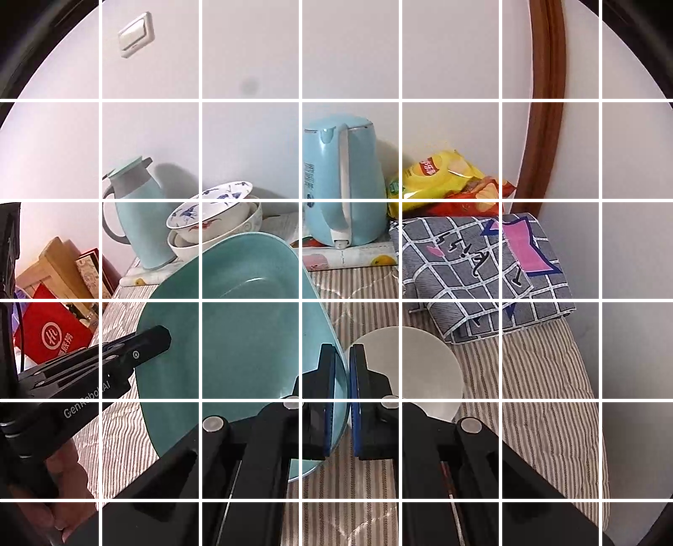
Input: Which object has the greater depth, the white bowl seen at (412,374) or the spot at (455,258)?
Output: spot at (455,258)
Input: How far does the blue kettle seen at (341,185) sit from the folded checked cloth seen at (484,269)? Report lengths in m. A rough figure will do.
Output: 0.22
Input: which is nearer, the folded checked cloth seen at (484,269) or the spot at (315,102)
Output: folded checked cloth seen at (484,269)
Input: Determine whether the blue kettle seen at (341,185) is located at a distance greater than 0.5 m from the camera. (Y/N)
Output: N.
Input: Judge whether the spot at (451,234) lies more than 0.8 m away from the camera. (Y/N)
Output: N.
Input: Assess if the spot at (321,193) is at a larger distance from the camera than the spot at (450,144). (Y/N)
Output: N.
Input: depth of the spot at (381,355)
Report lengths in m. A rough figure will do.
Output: 0.26
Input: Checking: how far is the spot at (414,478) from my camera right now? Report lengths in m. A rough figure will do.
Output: 0.05
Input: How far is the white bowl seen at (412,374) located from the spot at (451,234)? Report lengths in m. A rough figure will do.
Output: 0.20
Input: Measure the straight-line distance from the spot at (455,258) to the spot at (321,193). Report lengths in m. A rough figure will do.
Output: 0.20
